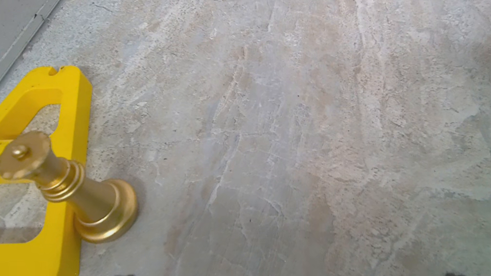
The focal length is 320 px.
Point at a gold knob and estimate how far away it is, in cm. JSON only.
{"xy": [105, 205], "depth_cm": 15.3}
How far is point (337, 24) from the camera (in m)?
0.241
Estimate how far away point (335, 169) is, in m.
0.179
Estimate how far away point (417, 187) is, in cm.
17.1
